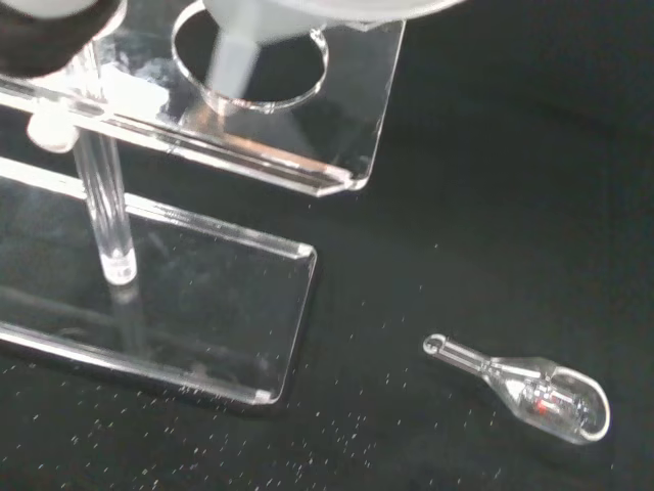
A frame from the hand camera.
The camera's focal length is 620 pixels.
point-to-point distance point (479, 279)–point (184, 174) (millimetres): 193
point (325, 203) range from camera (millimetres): 393
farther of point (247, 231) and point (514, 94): point (514, 94)
